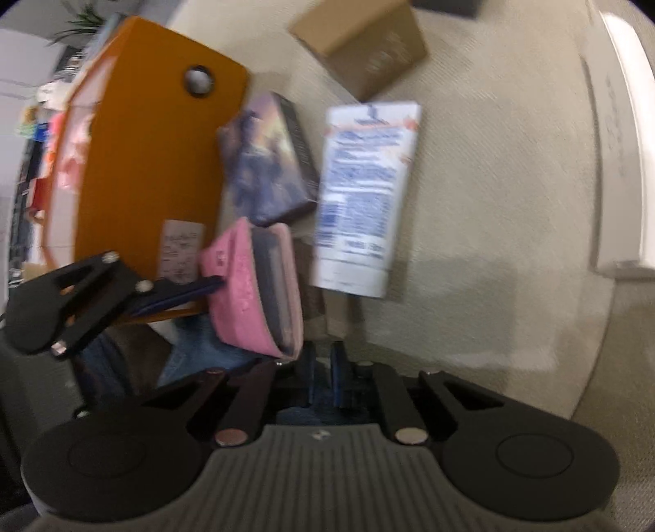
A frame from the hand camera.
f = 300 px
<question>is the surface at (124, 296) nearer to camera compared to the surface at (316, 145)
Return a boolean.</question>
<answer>true</answer>
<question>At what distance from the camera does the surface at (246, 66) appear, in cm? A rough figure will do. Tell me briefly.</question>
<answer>Looks like 24 cm.</answer>
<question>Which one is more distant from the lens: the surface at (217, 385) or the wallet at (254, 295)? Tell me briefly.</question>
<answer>My answer is the wallet at (254, 295).</answer>
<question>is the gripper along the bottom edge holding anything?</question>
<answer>no, it looks empty</answer>
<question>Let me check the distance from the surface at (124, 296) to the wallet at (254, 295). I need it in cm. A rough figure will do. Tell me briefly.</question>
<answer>About 8 cm.</answer>
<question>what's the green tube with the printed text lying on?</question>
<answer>the tube is white, not green, and it's on a beige surface</answer>
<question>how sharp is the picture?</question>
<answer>it's a bit soft and blurry, so the small printed text is hard to read.</answer>
